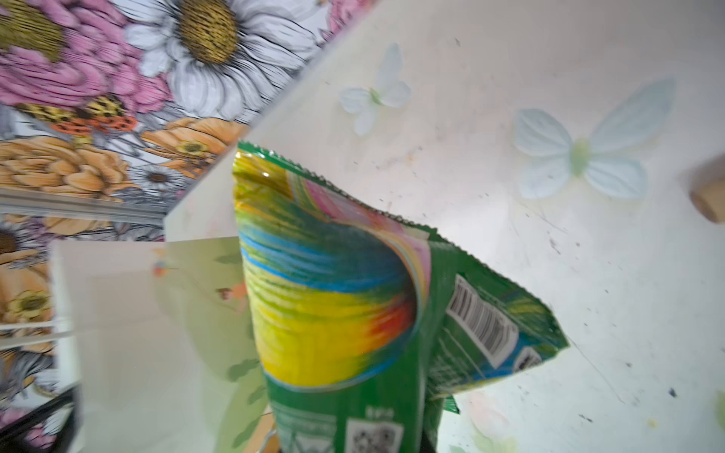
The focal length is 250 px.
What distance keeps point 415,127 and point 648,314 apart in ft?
0.87

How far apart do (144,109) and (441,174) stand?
21.30 inches

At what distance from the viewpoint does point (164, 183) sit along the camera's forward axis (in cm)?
70.4

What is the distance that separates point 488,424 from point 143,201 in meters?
0.96

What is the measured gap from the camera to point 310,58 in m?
0.45

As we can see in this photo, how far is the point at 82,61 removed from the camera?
372mm

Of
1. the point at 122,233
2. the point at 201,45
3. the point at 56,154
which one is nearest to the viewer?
the point at 201,45

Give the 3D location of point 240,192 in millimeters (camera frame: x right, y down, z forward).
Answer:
(-28, -11, 62)

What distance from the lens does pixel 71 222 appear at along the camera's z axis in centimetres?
66.8

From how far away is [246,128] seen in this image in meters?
0.57

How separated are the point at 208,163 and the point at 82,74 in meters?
0.28

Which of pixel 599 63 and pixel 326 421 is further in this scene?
pixel 599 63

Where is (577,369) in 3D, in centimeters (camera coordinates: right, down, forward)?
(19.1, 10.4, 21.7)

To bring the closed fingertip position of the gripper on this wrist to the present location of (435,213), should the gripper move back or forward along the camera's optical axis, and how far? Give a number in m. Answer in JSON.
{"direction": "forward", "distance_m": 0.199}

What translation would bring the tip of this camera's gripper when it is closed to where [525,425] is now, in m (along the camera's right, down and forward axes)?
(0.160, 0.112, 0.143)

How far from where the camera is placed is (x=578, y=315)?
0.22 meters

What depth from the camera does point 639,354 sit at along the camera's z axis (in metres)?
0.20

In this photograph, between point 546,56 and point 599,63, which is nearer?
point 599,63

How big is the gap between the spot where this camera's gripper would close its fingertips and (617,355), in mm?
241

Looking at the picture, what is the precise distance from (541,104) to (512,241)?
0.406ft

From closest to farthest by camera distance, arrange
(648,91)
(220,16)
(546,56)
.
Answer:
(648,91) → (546,56) → (220,16)

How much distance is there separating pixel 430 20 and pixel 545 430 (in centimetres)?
42.5

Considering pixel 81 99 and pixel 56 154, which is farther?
pixel 56 154

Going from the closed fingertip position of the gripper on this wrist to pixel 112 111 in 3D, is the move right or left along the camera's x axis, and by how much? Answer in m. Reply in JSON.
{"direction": "left", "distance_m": 0.437}

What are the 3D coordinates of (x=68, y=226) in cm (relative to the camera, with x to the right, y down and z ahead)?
(-74.9, -3.5, 66.3)

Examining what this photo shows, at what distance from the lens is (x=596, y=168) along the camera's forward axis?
216mm

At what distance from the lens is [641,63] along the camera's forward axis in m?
0.20
